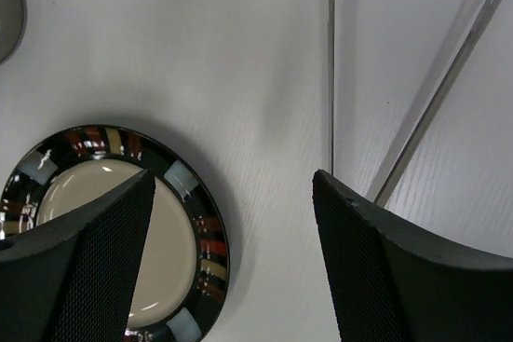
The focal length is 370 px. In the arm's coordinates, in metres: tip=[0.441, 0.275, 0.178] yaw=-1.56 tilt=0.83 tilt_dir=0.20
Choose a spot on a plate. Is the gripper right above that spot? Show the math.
Plate: pixel (84, 160)
Where the gripper would land: (270, 139)
Gap right in the image ~ -0.165 m
Gap up in the image ~ -0.022 m
Image right, in the arm's axes = (cos(yaw), sin(yaw)) = (cos(-1.56), sin(-1.56)) = (0.011, -1.000)
Image up, in the arm's axes = (-sin(yaw), cos(yaw)) = (1.000, 0.011)
Move = gap right * image right + gap up * image up = -0.165 * (0.011, -1.000) + (-0.022) * (1.000, 0.011) = (-0.024, 0.165) m
Target = tip + move = (0.441, 0.275) + (-0.024, 0.165) = (0.417, 0.440) m
Length of the move = sqrt((-0.024)**2 + 0.165**2) = 0.167 m
Lined up (within 0.02 m)? 0.167 >= 0.02, so no
